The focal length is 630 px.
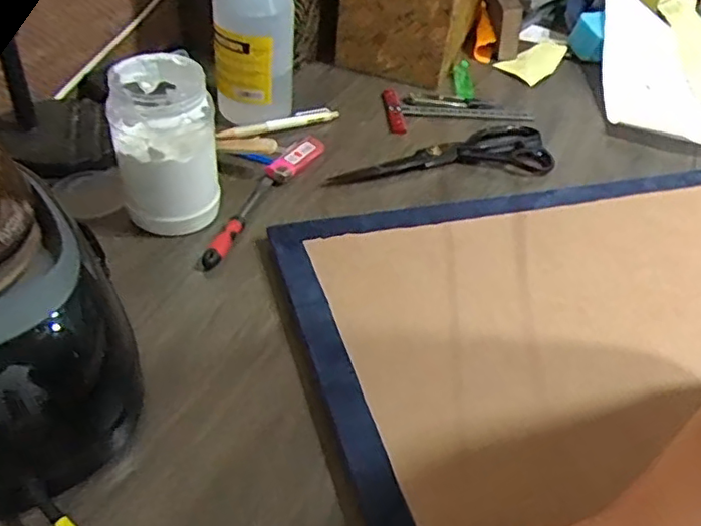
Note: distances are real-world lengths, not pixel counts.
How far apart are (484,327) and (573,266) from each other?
110 millimetres

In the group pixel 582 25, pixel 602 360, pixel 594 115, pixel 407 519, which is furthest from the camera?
pixel 582 25

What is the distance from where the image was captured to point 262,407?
397mm

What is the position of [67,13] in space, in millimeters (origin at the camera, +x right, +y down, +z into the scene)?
(-273, -241, 608)

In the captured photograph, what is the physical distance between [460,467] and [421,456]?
0.94 inches

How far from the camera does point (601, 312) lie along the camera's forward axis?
482 mm

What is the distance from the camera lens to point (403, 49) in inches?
29.01

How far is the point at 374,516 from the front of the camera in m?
0.35

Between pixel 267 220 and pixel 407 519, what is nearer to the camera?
pixel 407 519

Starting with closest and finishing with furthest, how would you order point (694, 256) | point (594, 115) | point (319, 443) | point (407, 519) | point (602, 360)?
1. point (407, 519)
2. point (319, 443)
3. point (602, 360)
4. point (694, 256)
5. point (594, 115)

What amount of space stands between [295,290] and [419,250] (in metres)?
0.11

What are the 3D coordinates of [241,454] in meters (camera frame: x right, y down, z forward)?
(-0.065, 0.115, 0.374)

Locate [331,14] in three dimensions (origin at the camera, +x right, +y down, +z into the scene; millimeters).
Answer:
(-22, -297, 753)

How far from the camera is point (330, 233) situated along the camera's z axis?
522mm

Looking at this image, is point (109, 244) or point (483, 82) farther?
point (483, 82)

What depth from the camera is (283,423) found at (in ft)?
1.28

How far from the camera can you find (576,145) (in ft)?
2.27

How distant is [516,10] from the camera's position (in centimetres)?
80.4

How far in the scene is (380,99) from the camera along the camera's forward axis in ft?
2.40

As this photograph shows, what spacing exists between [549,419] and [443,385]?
71mm

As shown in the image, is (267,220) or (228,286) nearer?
(228,286)

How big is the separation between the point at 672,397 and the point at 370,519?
223mm

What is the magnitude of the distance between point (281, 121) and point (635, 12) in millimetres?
618
